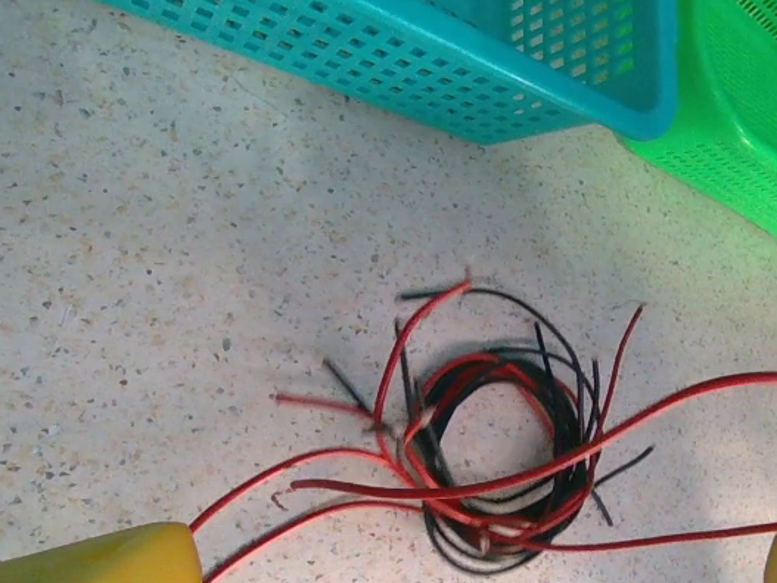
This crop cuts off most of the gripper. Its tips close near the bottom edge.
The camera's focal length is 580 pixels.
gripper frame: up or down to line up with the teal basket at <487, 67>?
up

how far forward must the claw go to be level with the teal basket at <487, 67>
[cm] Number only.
17.0

